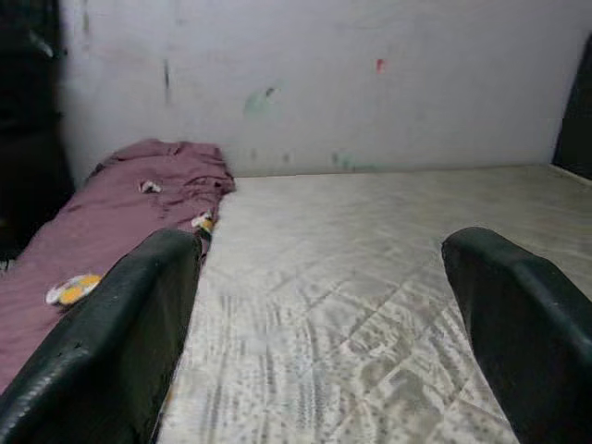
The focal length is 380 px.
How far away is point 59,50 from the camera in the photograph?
1181 millimetres

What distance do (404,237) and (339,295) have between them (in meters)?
0.293

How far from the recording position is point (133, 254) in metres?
0.077

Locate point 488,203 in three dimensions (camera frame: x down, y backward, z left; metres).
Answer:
(-0.041, -1.117, -0.568)

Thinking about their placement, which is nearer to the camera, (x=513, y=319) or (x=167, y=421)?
(x=513, y=319)

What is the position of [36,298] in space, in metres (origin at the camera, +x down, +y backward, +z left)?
(0.157, -0.727, 0.510)

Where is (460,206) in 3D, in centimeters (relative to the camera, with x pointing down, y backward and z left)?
(-3.2, -110.0, -47.5)

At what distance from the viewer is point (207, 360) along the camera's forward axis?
59.7 centimetres

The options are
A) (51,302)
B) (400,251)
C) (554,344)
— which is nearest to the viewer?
(554,344)

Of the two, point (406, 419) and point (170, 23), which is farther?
point (170, 23)

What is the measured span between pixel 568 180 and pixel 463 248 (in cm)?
147.3

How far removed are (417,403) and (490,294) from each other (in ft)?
1.674

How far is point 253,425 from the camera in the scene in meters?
0.495

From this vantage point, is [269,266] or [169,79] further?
[169,79]

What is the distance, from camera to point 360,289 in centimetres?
75.0

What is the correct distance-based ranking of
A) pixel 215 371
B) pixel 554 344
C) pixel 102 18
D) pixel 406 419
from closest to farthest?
pixel 554 344 < pixel 406 419 < pixel 215 371 < pixel 102 18

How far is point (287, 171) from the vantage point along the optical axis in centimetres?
139.4

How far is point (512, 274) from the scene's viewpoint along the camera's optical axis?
0.246ft

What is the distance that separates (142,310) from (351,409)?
518mm

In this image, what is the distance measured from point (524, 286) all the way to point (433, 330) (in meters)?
0.626

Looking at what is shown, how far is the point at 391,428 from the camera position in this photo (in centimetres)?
48.4

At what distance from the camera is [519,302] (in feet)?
0.238

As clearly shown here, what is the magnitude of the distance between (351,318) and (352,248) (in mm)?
249
